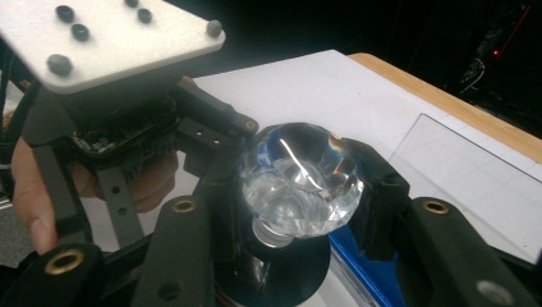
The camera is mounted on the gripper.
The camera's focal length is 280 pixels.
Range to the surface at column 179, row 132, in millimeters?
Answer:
Estimated at 141 millimeters.
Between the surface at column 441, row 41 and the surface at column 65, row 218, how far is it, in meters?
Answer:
1.55 meters
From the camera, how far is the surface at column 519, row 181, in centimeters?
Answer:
That's 21 centimeters.
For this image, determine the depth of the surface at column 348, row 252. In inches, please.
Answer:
The depth is 9 inches.
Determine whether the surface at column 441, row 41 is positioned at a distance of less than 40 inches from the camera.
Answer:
No.
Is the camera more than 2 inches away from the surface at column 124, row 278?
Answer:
Yes.
